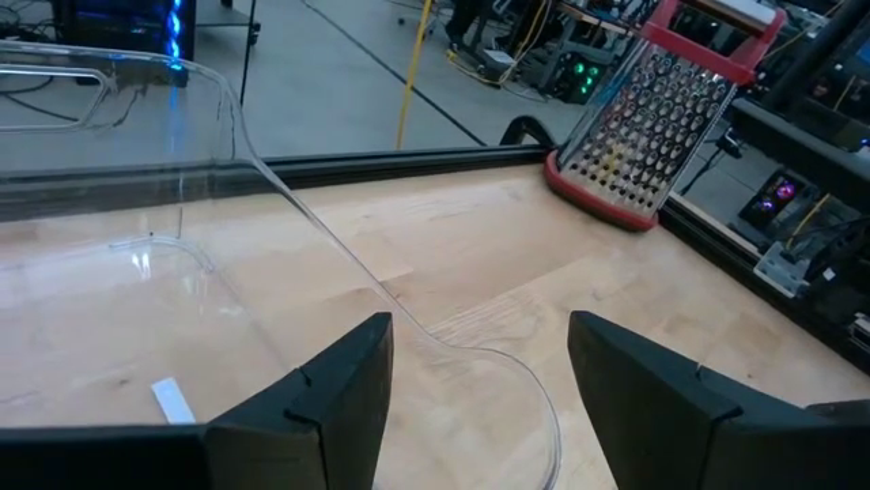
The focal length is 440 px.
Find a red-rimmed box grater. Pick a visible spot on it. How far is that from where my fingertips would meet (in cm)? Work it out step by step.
Where the fingertips would meet: pixel (479, 326), depth ≈ 11.0 cm
Red-rimmed box grater: pixel (635, 138), depth ≈ 48.8 cm
Ahead = object depth − fingertip depth = 48.8 − 11.0 = 37.8 cm
Right of the fingertips ≈ 20.9 cm
Down from the fingertips ≈ -14.3 cm
Total distance = √(ahead² + right² + down²) = √(37.8² + 20.9² + (-14.3)²) = 45.5 cm
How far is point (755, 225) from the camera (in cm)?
346.7
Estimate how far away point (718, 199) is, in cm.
347.4
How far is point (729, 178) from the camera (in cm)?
405.8
